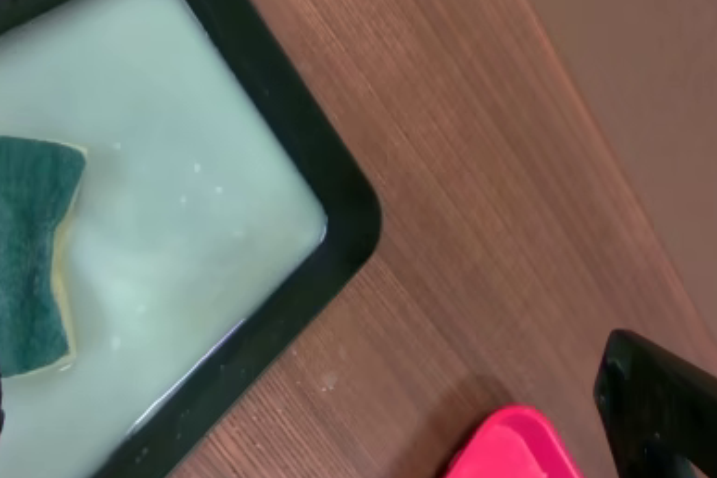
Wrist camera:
(1) distance left right from fingers to the sponge at (8, 178), in cm?
Solution: 10.7 cm left
(2) Along the approach axis only, how far from the fingertips to the sponge at (8, 178), in cm?
Solution: 12.3 cm
